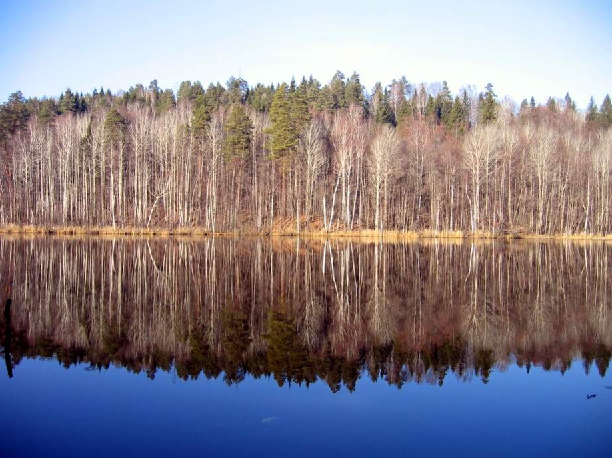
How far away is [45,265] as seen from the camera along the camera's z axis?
955 inches

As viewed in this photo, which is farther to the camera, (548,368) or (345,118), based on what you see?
(345,118)

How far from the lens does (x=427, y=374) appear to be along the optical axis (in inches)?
381

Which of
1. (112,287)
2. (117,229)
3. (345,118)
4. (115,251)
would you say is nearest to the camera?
(112,287)

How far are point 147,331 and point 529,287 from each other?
48.3 feet

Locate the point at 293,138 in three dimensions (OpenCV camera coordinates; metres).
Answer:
(-1.45, -10.10, 56.70)

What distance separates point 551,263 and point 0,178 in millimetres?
62210

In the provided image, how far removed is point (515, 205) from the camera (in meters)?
60.0

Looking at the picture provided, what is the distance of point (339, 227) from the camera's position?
57.3 meters

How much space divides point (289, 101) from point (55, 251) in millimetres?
35951

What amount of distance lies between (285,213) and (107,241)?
23.6 meters

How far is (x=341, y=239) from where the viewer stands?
1955 inches

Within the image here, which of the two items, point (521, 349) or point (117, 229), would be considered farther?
point (117, 229)

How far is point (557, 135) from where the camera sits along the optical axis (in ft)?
197

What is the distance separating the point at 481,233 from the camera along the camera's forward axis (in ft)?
178

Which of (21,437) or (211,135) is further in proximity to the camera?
(211,135)

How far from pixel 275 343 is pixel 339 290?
7763 millimetres

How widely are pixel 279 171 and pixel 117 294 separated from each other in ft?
141

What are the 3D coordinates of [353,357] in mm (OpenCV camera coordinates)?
(982, 2674, 10594)

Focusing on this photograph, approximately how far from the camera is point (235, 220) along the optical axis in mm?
55794

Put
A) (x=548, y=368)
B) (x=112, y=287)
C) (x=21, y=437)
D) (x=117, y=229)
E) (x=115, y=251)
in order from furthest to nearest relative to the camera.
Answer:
(x=117, y=229) > (x=115, y=251) > (x=112, y=287) > (x=548, y=368) > (x=21, y=437)

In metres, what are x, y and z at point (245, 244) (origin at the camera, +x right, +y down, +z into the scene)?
(-4.92, 1.24, 41.07)

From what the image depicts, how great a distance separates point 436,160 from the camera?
60.1m
